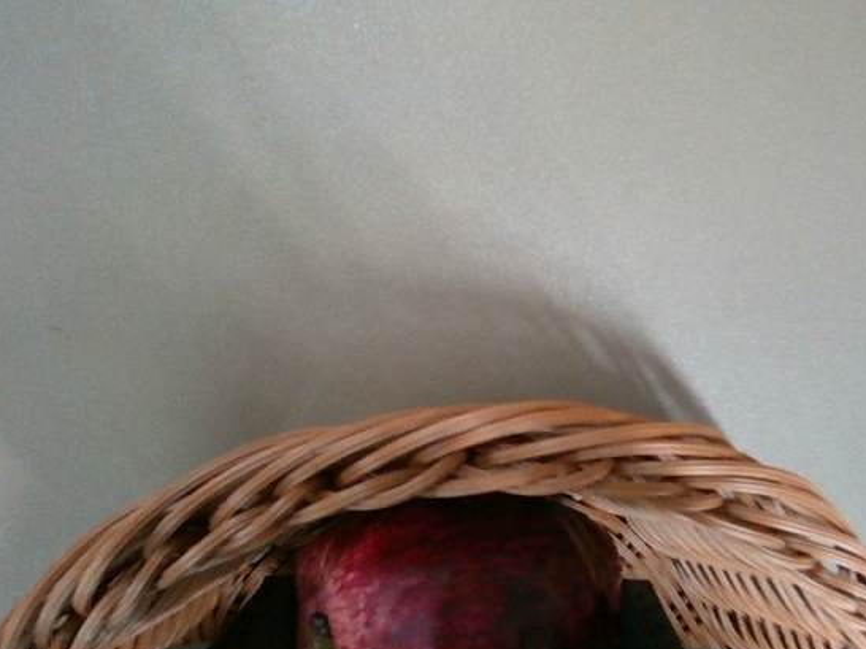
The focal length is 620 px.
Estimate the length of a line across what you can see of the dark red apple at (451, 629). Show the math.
Real size: about 7.2 cm
Endpoints: (297, 629), (619, 629)
Size in pixels = 619 - 297 = 322 px
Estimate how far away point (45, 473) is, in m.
0.171
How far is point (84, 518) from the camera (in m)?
0.177
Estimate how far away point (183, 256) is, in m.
0.158
